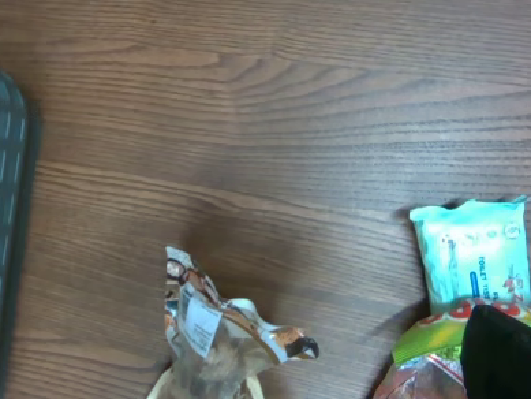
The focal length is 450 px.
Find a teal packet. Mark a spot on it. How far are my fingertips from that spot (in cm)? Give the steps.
Where the fingertips would meet: pixel (218, 330), depth ≈ 9.5 cm
Teal packet: pixel (471, 234), depth ≈ 32.4 cm
Forward = object depth − fingertip depth = 32.4 − 9.5 = 22.9 cm
Right of the fingertips ≈ 18.3 cm
Down from the fingertips ≈ 1.1 cm
Total distance = √(forward² + right² + down²) = √(22.9² + 18.3² + 1.1²) = 29.3 cm
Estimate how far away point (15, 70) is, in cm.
43.9
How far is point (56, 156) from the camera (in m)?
0.426
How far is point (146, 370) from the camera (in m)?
0.399
